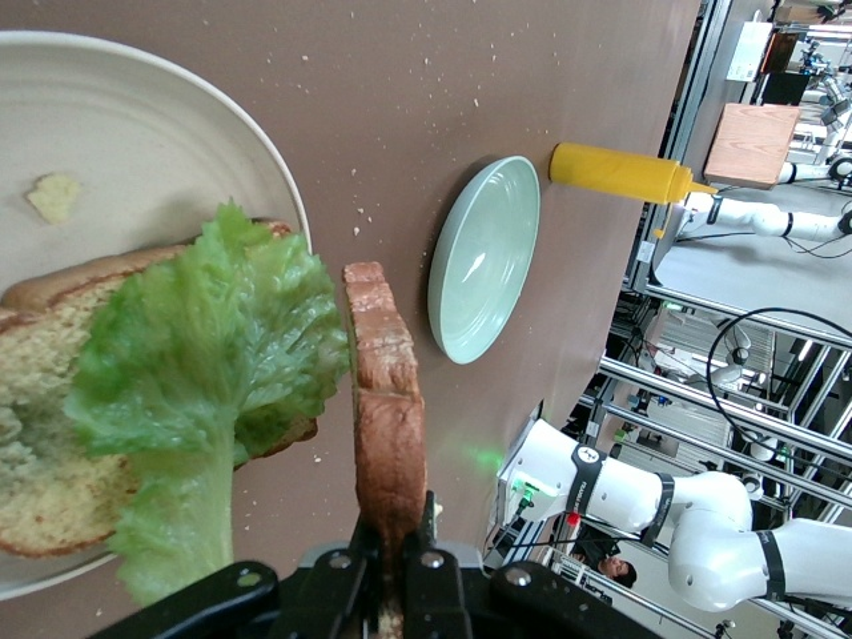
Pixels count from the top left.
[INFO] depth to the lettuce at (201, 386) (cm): 20
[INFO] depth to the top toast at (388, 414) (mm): 128
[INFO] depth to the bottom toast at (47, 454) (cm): 18
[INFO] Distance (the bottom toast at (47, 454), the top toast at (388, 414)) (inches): 5
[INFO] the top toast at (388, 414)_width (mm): 17
